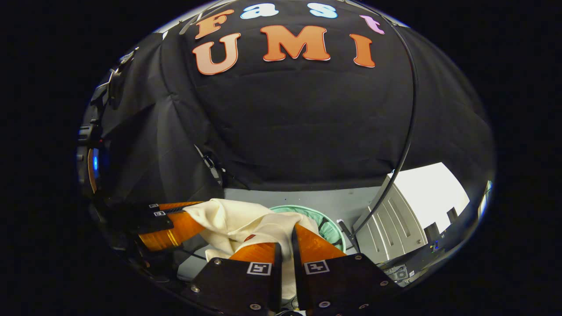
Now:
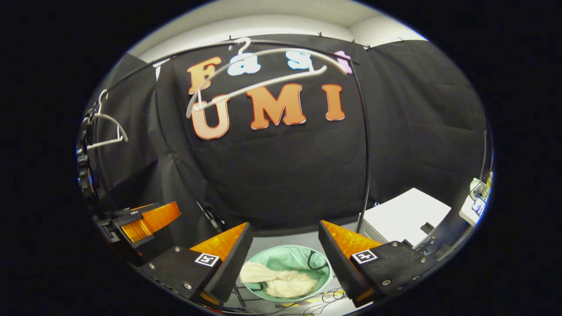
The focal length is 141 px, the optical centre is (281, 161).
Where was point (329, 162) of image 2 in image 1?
[354, 108]
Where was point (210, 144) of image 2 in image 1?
[214, 80]
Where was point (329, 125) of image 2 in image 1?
[357, 70]
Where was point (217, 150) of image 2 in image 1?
[222, 85]
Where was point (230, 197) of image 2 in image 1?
[233, 141]
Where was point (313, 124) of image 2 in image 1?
[338, 65]
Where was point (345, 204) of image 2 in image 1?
[368, 162]
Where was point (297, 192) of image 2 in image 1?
[313, 138]
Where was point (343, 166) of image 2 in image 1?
[369, 117]
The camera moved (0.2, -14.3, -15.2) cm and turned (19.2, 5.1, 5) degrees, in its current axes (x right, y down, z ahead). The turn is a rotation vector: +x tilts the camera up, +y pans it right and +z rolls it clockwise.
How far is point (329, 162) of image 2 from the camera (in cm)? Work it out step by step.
Match in image 1: (354, 108)
Lens distortion: too large to triangulate
Depth by eye ~ 99.1 cm
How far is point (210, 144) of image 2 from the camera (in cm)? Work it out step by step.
Match in image 1: (214, 80)
Lens distortion: too large to triangulate
Depth by eye ~ 87.6 cm
